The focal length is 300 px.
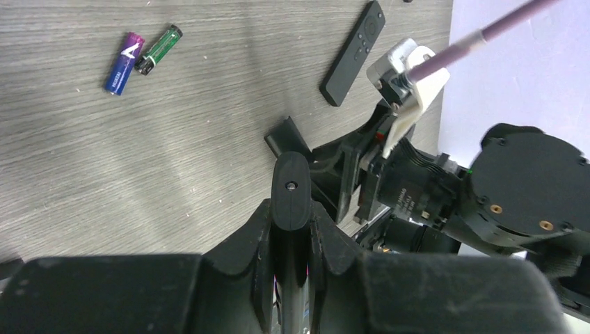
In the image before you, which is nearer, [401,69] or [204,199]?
[401,69]

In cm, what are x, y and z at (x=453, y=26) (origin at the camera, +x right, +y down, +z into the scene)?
(33.3, -29.7, 62.7)

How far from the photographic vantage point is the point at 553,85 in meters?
0.57

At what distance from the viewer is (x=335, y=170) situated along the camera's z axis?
10.00 inches

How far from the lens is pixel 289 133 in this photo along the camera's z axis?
0.34 metres

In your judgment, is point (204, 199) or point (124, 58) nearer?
point (124, 58)

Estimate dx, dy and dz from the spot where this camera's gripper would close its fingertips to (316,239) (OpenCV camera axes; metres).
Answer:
(0.010, 0.003, -0.058)

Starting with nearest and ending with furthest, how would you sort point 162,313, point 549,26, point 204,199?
point 162,313 < point 204,199 < point 549,26

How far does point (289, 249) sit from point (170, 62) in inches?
7.43

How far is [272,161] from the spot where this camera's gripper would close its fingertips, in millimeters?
186

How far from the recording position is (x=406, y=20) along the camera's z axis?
480 millimetres

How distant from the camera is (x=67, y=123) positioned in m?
0.19

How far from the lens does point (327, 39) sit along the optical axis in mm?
354

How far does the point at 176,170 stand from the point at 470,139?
0.68 m

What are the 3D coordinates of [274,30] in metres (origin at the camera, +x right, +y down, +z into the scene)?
(-0.020, -0.135, 0.295)

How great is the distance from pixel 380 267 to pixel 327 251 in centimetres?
4.9

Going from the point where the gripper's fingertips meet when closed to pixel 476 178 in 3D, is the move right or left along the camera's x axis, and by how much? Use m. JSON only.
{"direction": "right", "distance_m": 0.108}

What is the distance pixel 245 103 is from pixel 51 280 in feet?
0.88

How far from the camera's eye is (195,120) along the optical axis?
0.26 meters

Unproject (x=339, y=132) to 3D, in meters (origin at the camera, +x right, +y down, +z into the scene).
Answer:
(0.062, -0.048, 0.415)

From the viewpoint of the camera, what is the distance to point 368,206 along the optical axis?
26.3 cm

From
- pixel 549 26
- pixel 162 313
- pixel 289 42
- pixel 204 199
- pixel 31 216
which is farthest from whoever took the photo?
pixel 549 26

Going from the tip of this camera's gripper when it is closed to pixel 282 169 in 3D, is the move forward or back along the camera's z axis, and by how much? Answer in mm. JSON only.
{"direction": "back", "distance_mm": 33}

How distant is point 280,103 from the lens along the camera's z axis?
321mm

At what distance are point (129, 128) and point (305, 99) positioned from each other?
19.5cm

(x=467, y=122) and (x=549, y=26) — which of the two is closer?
(x=549, y=26)

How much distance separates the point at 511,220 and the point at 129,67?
0.826ft
